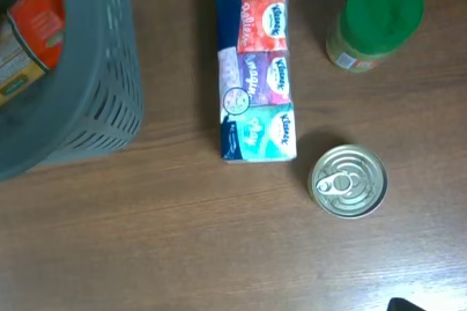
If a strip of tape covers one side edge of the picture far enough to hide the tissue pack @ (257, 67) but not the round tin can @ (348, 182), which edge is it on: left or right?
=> left
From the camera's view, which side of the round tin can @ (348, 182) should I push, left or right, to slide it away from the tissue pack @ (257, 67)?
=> left
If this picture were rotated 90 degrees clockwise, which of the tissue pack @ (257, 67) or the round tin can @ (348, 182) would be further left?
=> the round tin can
